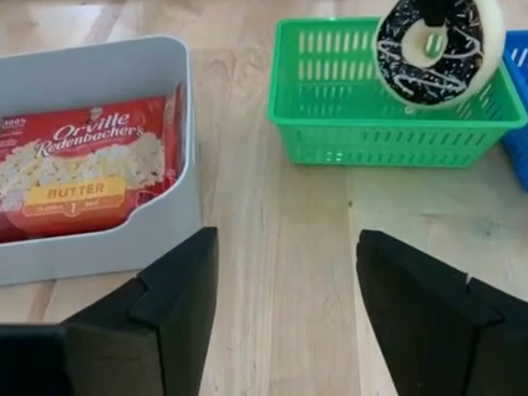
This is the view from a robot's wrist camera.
1. Which has less clearance from the photo's bottom edge, the chocolate-frosted donut or the red popcorn pack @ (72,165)?
The red popcorn pack
2. Scanning the image like a line of Arabic text, which would you come to first, the chocolate-frosted donut or the red popcorn pack?
The chocolate-frosted donut
3. For a person standing opposite the camera and facing it, which side of the red popcorn pack is the chocolate-frosted donut on from their point of view, left or right?
Left
4. Would tapping the green basket @ (346,126) from the right move it closer to the middle of the image?
Yes
5. Which half, top or bottom, does the green basket @ (346,126) occupy after the frame is given a three-quarter turn anticlockwise?
Bottom
